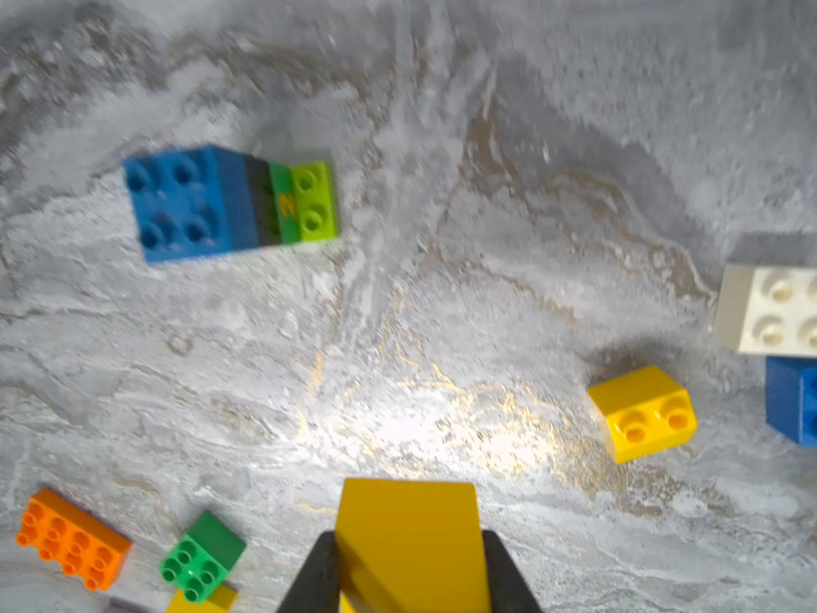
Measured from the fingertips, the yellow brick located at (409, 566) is 1.6 centimeters away.
